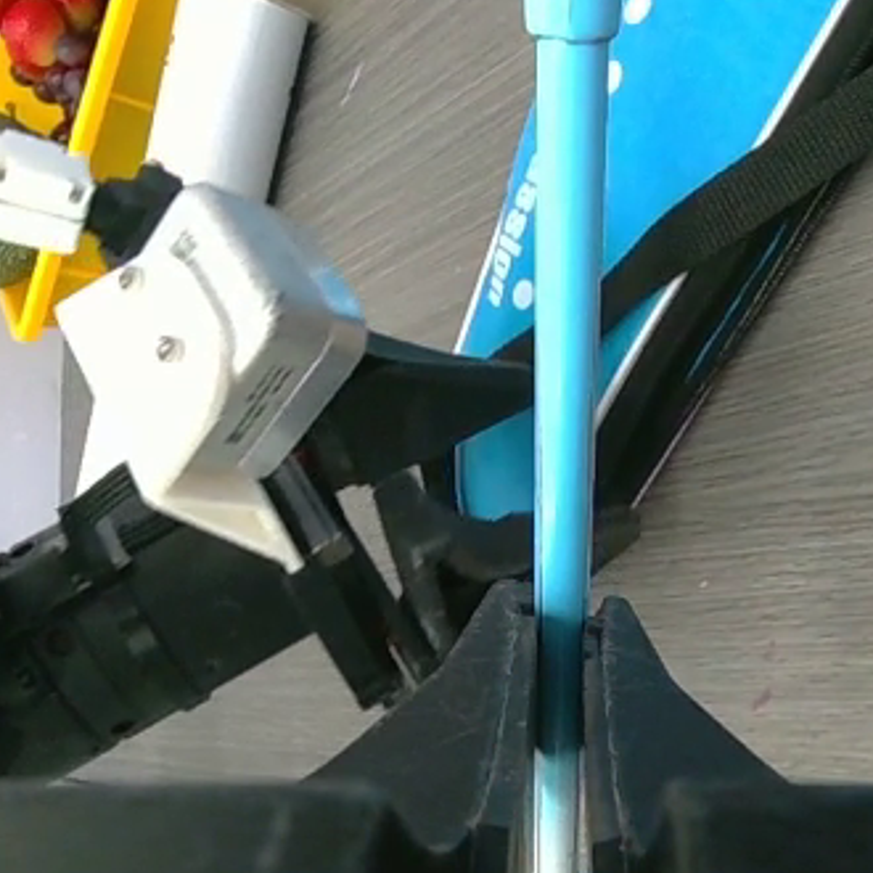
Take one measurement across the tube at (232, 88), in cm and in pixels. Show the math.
Physical size ≈ 6.4 cm
Edges: (162, 71), (288, 102)
Apparent size = √((288 - 162)² + (102 - 71)²) = 130 px
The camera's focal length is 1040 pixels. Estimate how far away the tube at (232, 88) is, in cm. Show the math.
Distance from the camera = focal length · physical size / apparent size = 1040 · 6.4 / 130 = 51.2 cm
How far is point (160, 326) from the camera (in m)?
0.183
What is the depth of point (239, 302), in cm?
18.0
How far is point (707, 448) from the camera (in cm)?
34.7
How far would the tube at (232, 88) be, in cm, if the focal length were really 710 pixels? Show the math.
Distance from the camera = focal length · physical size / apparent size = 710 · 6.4 / 130 = 35.0 cm
